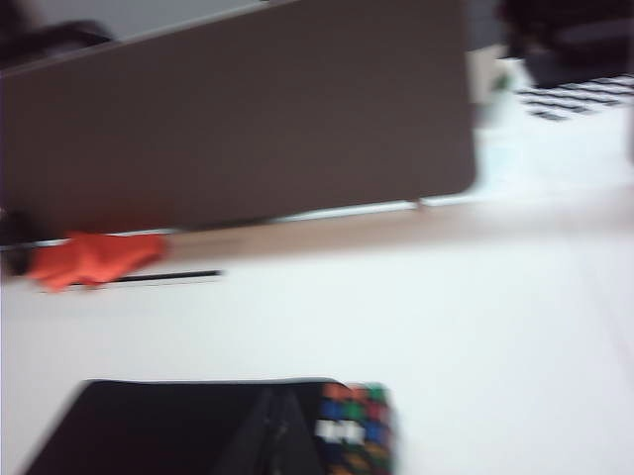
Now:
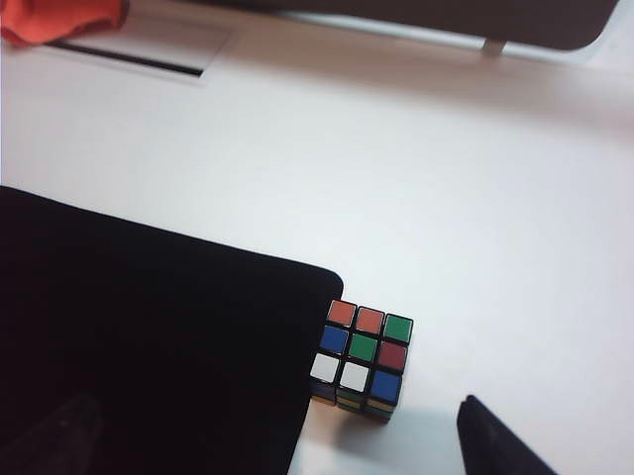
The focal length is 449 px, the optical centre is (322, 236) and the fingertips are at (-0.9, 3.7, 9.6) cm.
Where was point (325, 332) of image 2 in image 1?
[321, 404]
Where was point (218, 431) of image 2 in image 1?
out of view
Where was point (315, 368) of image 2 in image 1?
[325, 432]
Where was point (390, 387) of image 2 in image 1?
[379, 433]
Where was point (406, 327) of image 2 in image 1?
[381, 390]
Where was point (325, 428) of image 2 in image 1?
out of view
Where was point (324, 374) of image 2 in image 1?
[332, 435]
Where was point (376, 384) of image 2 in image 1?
[371, 434]
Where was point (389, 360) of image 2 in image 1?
[375, 416]
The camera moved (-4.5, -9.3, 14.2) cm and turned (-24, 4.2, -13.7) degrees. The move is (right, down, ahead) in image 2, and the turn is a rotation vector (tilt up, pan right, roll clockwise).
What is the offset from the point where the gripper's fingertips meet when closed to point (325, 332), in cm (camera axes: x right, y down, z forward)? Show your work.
Match in image 1: (321, 404)
Lens distortion: small
Corrected for the turn = (321, 404) rotated by (24, -4.2, 13.7) degrees = (273, 202)
Shift in y = 202 - 332 = -130 px
Pixels from centre = 202 - 236 = -34 px
Depth = (focal length * move down - pixels from centre * move ahead) / shift = (449 * (-9.3) - (-34) * 14.2) / (-130) = (-4175.7 - (-482.8)) / (-130) = -3692.9 / (-130) = 28.4 cm
Right of the camera = (x - centre x) * depth / focal length = (325 - 322) * 28.4 / 449 = 0.2 cm
Down from the camera = (y - centre y) * depth / focal length = (332 - 236) * 28.4 / 449 = 6.1 cm
From the fingertips = (right, down, depth) - fingertips = (0.2, 6.1, 28.4) - (-0.9, 3.7, 9.6) = (1.1, 2.4, 18.8) cm
Is that point where the fingertips would close? no
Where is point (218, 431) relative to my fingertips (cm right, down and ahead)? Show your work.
Match in image 1: out of view, so can't triangulate
Depth by eye ~ 31.3 cm
Right of the camera = (x - centre x) * depth / focal length = (218 - 322) * 31.3 / 449 = -7.2 cm
Down from the camera = (y - centre y) * depth / focal length = (431 - 236) * 31.3 / 449 = 13.6 cm
From the fingertips = (right, down, depth) - fingertips = (-7.2, 13.6, 31.3) - (-0.9, 3.7, 9.6) = (-6.3, 9.9, 21.7) cm
Is that point where the fingertips would close? no
